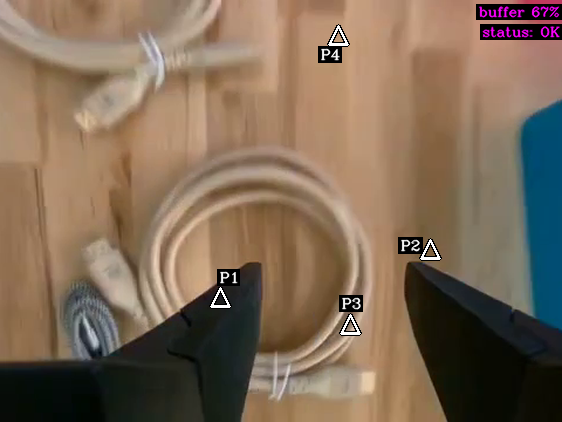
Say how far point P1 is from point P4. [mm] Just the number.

208

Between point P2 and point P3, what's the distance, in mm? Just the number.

73

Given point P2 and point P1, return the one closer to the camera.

point P1

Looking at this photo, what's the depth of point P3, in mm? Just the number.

237

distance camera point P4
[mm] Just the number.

238

